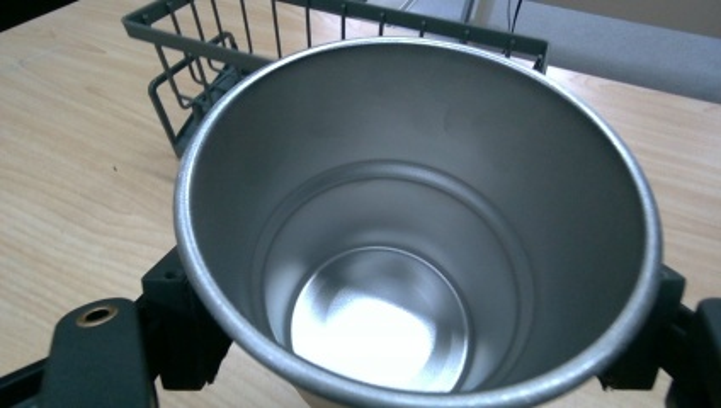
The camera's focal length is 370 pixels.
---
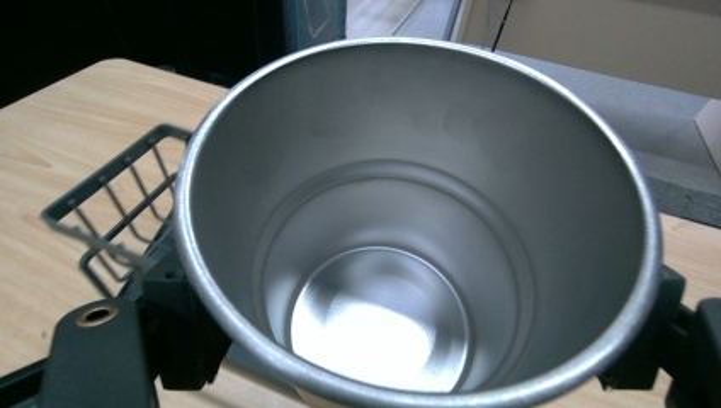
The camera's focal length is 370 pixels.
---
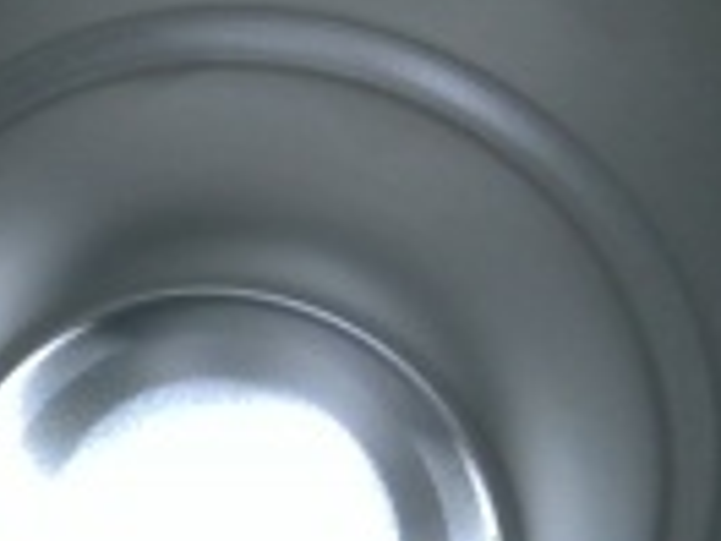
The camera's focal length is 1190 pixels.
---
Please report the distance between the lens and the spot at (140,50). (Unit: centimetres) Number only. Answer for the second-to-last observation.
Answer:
117.6
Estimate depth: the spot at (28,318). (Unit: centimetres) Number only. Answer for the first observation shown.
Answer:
20.1
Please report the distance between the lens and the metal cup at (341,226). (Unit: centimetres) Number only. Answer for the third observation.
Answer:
10.5
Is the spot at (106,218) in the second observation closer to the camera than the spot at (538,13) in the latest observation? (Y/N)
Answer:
N
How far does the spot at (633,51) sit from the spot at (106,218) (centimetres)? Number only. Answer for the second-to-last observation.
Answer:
154.3
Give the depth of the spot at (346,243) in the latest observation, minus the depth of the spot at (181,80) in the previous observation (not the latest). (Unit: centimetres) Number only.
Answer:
-36.7
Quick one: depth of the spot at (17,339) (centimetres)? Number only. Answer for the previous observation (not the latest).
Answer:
24.1
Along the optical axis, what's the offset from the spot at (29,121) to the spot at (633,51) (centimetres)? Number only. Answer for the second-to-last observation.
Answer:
82.5
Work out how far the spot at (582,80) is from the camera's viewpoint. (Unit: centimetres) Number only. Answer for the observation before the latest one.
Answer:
197.8
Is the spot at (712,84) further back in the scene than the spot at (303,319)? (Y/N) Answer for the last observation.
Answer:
N
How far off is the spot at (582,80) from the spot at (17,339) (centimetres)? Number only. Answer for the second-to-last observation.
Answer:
237.6
